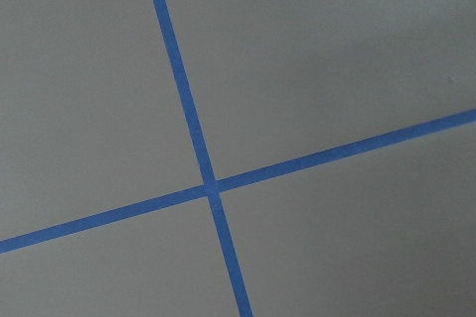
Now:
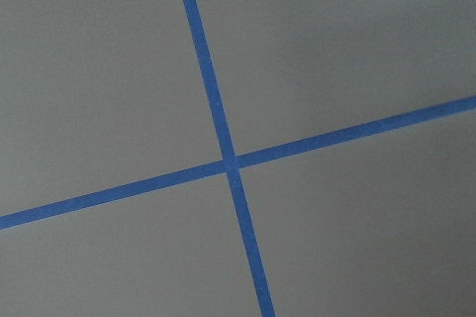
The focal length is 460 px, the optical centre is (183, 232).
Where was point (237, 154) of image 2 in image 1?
[217, 178]
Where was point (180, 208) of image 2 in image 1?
[164, 231]
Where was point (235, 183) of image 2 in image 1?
[216, 206]
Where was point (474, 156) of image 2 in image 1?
[443, 175]
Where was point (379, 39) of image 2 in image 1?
[349, 66]
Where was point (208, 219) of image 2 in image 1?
[191, 241]
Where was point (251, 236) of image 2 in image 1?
[233, 256]
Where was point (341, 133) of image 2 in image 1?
[316, 156]
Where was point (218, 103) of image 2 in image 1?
[198, 130]
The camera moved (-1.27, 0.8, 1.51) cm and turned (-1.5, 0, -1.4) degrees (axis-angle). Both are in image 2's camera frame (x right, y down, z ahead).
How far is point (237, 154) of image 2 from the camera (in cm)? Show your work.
Same point in image 1: (217, 178)
Lens distortion: small
Corrected for the turn = (217, 178) rotated by (1.5, 0, 1.4) degrees = (219, 167)
Parallax in x = 219 - 237 = -18 px
Pixels from centre = 219 - 183 = 36 px
Depth = (focal length × move right - pixels from centre × move ahead) / parallax = (460 × (-1.27) - 36 × 1.51) / (-18) = (-584.2 - 54.36) / (-18) = -638.56 / (-18) = 35.5 cm
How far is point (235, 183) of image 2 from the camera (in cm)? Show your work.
Same point in image 1: (216, 206)
Lens distortion: small
Corrected for the turn = (216, 206) rotated by (1.5, 0, 1.4) degrees = (217, 195)
Parallax in x = 217 - 235 = -18 px
Pixels from centre = 217 - 183 = 34 px
Depth = (focal length × move right - pixels from centre × move ahead) / parallax = (460 × (-1.27) - 34 × 1.51) / (-18) = (-584.2 - 51.34) / (-18) = -635.54 / (-18) = 35.3 cm
